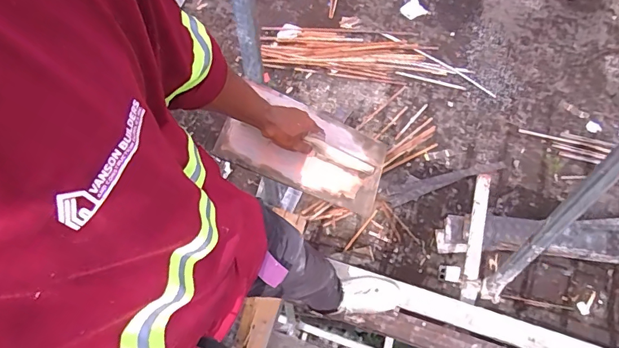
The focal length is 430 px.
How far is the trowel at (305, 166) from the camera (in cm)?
83.2
